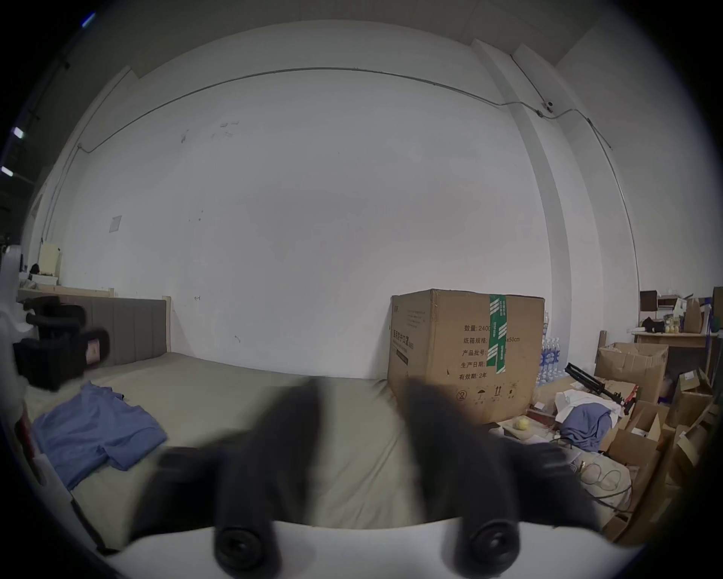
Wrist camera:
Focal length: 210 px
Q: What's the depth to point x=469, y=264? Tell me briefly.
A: 131 centimetres or so.
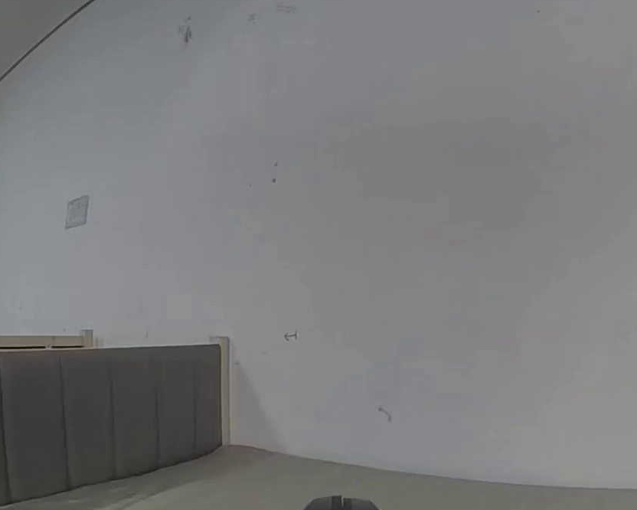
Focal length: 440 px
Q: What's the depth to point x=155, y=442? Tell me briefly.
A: 113 centimetres or so.
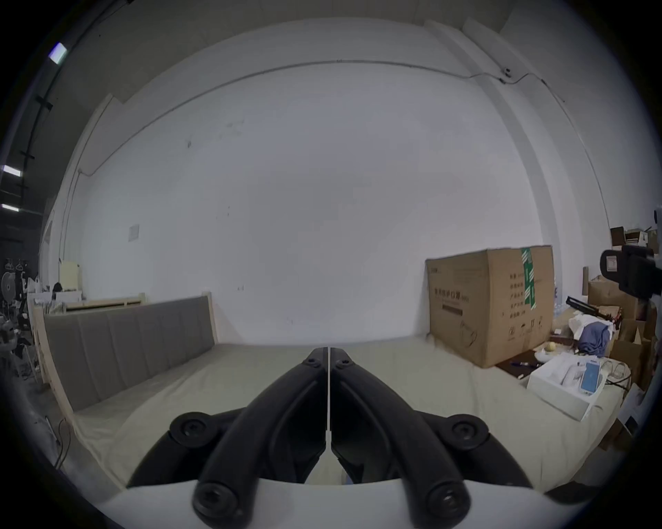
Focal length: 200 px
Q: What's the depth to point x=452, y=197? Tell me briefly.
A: 121 centimetres or so.
